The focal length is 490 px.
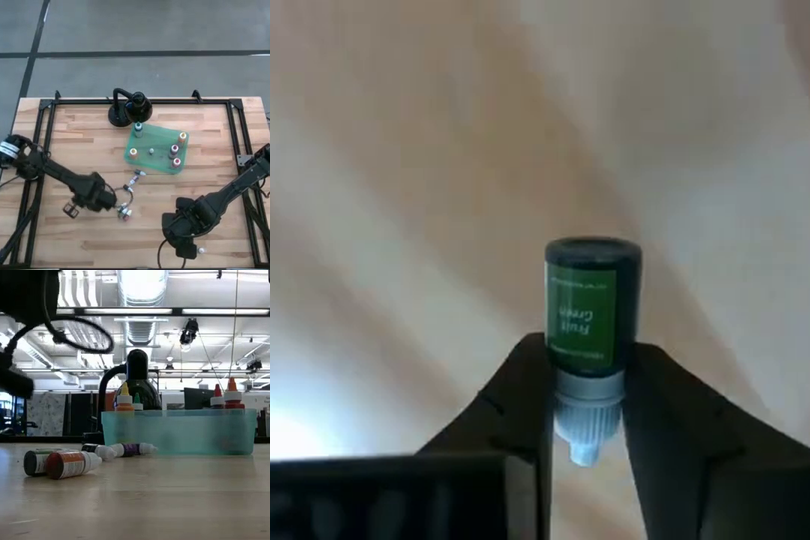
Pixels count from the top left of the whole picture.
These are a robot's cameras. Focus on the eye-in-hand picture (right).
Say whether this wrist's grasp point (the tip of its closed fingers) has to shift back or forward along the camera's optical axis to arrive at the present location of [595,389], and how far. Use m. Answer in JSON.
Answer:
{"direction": "back", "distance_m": 0.018}

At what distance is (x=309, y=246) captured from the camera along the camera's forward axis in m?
0.111

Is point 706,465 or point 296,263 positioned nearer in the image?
point 706,465

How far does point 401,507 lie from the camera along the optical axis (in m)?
0.036

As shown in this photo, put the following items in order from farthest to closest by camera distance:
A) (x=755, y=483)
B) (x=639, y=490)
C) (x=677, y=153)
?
(x=677, y=153) → (x=639, y=490) → (x=755, y=483)

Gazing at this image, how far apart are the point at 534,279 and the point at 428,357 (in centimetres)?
3.8

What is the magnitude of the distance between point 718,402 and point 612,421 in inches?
1.05

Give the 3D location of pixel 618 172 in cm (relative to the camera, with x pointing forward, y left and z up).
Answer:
(10.9, -1.8, 2.2)

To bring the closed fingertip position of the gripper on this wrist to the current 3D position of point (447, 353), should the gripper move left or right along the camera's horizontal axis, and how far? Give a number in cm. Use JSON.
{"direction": "left", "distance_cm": 3.7}

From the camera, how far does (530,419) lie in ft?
0.223

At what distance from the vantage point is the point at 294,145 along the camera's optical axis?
0.324 ft

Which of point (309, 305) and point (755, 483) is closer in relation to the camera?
point (755, 483)

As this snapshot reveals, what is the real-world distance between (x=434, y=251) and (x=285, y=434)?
0.257 feet

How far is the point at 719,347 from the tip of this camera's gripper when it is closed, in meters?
0.053

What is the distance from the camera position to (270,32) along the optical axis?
88mm

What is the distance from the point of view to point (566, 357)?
91 millimetres

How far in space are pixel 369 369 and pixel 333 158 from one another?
6.0 centimetres

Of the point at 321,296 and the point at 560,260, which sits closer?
the point at 560,260

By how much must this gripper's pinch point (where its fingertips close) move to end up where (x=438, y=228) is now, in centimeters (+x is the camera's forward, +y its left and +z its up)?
(0.3, 3.5, 3.0)

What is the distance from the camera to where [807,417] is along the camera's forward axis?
16.5cm

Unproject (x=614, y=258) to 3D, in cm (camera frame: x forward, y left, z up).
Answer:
(8.5, -1.3, 0.2)

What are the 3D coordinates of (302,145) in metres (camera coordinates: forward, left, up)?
(0.099, 0.048, 0.025)

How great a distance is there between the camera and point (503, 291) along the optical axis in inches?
4.87

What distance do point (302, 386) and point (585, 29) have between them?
4.54 inches

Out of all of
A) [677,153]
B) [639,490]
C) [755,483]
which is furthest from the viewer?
[677,153]

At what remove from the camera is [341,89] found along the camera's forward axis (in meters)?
0.094

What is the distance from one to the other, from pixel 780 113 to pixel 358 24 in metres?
0.088
